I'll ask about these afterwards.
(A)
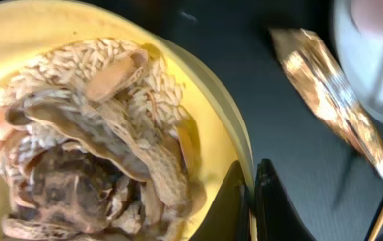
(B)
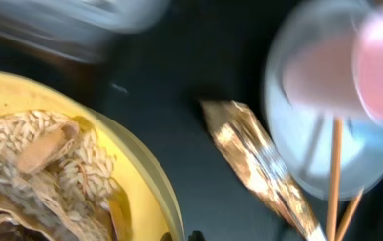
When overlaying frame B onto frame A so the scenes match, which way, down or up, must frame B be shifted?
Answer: up
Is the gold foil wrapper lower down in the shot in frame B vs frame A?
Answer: yes
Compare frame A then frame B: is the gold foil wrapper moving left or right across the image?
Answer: left
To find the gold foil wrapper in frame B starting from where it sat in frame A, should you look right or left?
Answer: left
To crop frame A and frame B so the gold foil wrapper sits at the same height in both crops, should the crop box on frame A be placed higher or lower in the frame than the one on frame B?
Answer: higher
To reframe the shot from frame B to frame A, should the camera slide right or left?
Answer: left
